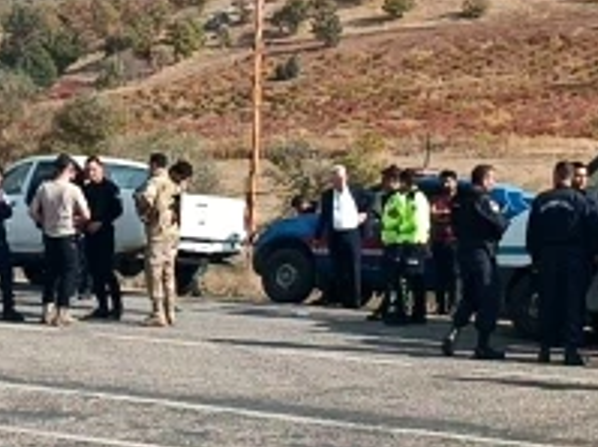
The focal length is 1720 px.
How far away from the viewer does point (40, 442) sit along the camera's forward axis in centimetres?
990

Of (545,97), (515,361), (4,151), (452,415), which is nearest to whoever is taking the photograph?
(452,415)

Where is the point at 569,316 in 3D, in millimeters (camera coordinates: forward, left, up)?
(15189, -2345, -810)

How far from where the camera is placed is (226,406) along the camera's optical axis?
458 inches

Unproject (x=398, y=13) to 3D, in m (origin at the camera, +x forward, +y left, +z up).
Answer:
(78.99, -4.50, 9.60)

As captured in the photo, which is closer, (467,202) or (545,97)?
(467,202)

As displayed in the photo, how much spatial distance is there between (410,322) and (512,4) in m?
61.9

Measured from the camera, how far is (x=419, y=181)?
19.8m

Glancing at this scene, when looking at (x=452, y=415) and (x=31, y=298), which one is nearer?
(x=452, y=415)

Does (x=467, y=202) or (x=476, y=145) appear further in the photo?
(x=476, y=145)

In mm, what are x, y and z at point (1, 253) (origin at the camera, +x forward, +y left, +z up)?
(17354, 3023, -306)

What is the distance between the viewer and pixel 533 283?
16.9 meters

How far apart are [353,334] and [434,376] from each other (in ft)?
11.1

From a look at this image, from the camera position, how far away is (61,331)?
16608 mm

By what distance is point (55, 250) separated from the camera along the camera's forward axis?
17.1m

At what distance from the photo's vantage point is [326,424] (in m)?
11.0

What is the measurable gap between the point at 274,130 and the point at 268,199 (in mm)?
19638

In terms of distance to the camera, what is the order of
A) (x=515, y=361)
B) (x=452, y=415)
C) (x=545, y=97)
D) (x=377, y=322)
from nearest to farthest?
1. (x=452, y=415)
2. (x=515, y=361)
3. (x=377, y=322)
4. (x=545, y=97)

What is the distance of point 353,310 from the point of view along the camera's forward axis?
66.5 ft

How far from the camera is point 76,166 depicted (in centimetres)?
1841

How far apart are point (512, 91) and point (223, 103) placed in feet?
35.8

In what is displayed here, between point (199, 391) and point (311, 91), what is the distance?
55380 mm

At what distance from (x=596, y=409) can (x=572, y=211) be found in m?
3.54
